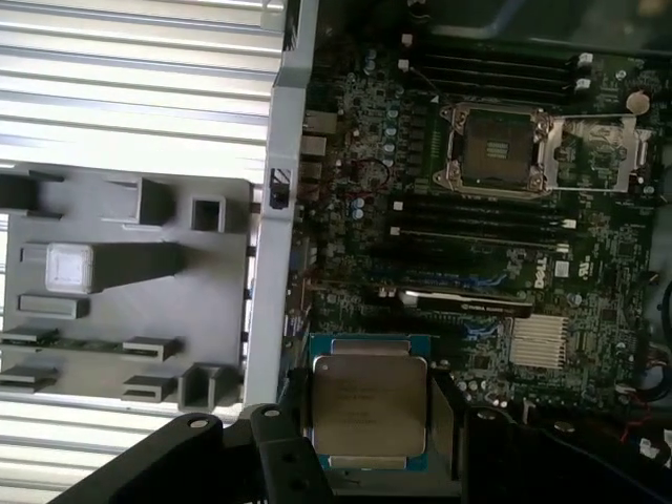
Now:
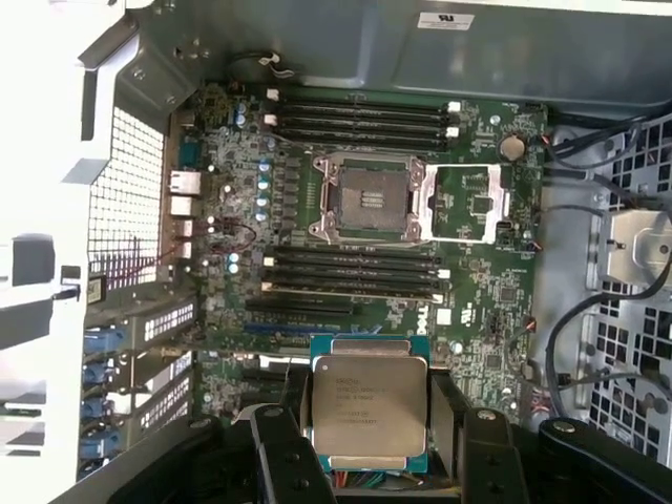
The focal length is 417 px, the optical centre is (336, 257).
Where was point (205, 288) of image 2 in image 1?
[325, 233]
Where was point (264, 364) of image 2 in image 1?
[408, 301]
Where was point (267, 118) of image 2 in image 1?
[400, 62]
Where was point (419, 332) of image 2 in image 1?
[537, 283]
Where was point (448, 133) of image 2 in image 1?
[579, 85]
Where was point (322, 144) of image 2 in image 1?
[449, 93]
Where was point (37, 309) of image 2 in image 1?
[158, 249]
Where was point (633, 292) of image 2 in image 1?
out of view
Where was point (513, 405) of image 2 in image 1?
[631, 358]
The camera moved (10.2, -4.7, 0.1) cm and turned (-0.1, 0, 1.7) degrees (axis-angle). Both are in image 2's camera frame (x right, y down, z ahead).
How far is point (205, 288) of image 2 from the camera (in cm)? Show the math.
In image 1: (325, 233)
Lens distortion: small
With the camera's turn undone = (325, 233) rotated by (0.1, 0, -1.7) degrees = (324, 233)
Disparity in x = 324 − 205 = 119 px
Pixels from centre = 324 − 336 = -12 px
Depth = (focal length × move right − pixels from centre × move ahead) ÷ disparity = (417 × 10.2 − (-12) × 0.1) ÷ 119 = (4253.4 − (-1.2)) ÷ 119 = 4254.6 ÷ 119 = 35.8 cm
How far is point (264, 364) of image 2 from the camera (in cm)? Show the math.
In image 1: (408, 301)
Lens distortion: small
With the camera's turn undone = (408, 301) rotated by (0.1, 0, -1.7) degrees = (409, 298)
Disparity in x = 409 − 264 = 145 px
Pixels from centre = 409 − 336 = 73 px
Depth = (focal length × move right − pixels from centre × move ahead) ÷ disparity = (417 × 10.2 − 73 × 0.1) ÷ 145 = (4253.4 − 7.3) ÷ 145 = 4246.1 ÷ 145 = 29.3 cm
